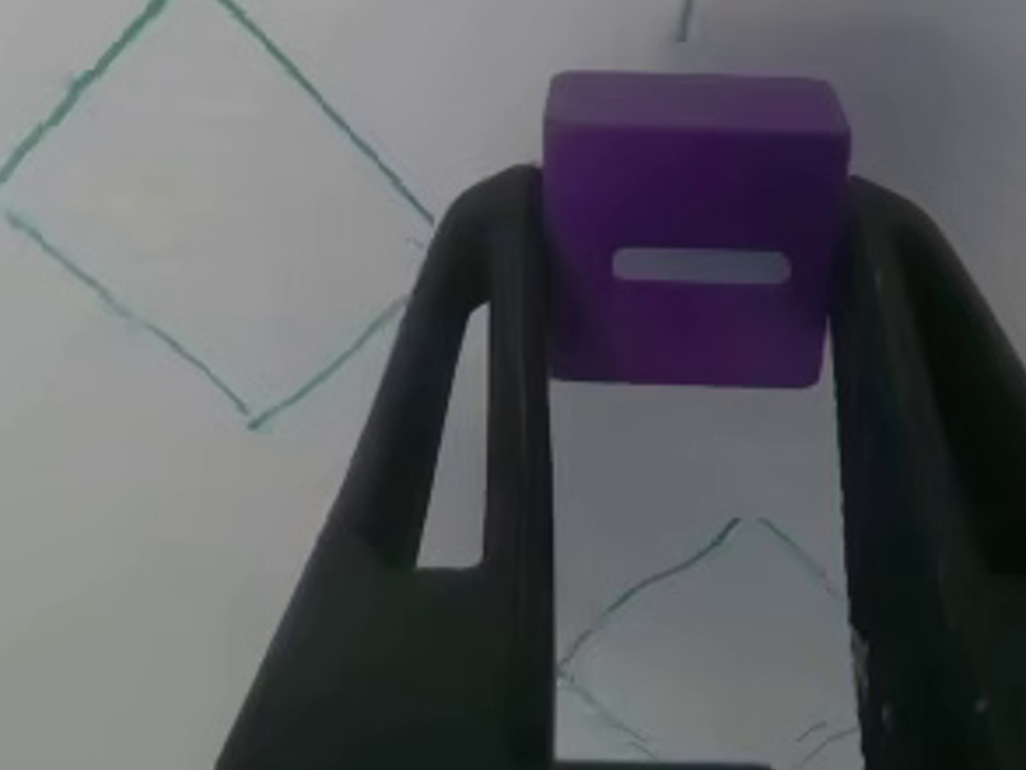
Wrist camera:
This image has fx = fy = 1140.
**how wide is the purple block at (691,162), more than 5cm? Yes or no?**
No.

